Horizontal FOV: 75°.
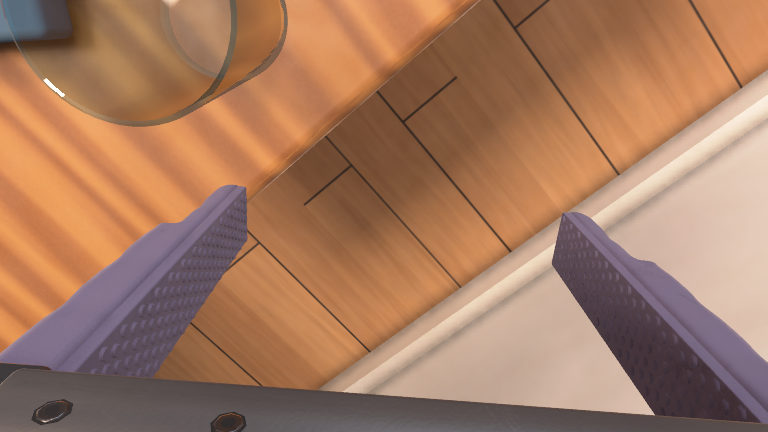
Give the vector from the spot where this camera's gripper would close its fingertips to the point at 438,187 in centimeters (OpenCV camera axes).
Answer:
(11.0, -6.6, 86.9)

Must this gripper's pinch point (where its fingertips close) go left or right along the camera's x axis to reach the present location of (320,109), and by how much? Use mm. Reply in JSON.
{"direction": "left", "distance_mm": 43}

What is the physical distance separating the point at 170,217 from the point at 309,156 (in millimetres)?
765

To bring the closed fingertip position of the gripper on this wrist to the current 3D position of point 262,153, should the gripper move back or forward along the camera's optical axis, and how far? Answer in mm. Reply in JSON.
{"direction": "forward", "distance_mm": 81}

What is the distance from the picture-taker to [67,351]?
0.316ft

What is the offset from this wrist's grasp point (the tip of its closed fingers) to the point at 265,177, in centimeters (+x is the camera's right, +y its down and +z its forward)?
(-7.8, -2.7, 8.7)

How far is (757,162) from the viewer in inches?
34.02

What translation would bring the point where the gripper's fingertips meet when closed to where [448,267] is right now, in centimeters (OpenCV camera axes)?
(14.0, 11.4, 93.6)

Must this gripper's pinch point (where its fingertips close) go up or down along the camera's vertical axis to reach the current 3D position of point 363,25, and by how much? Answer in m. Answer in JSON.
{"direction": "up", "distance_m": 0.105}

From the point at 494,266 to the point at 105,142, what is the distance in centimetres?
94.9

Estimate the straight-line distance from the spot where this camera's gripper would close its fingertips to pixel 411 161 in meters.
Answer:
0.860

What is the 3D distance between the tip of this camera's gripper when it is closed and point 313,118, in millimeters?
106

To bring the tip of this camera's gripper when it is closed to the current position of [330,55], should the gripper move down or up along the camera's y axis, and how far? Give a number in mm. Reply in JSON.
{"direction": "up", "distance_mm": 91}

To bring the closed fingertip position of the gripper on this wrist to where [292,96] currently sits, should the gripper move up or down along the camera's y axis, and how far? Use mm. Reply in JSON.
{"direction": "up", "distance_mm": 71}

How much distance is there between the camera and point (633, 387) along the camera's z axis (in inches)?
27.34

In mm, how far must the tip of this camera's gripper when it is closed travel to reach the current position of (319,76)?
112

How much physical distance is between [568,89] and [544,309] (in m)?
0.439

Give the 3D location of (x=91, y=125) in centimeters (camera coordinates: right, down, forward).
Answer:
(-16.7, -5.2, 28.5)

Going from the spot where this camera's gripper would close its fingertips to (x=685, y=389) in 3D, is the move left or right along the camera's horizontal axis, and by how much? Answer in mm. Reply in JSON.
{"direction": "right", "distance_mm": 63}

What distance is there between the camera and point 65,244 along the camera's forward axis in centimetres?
31.1
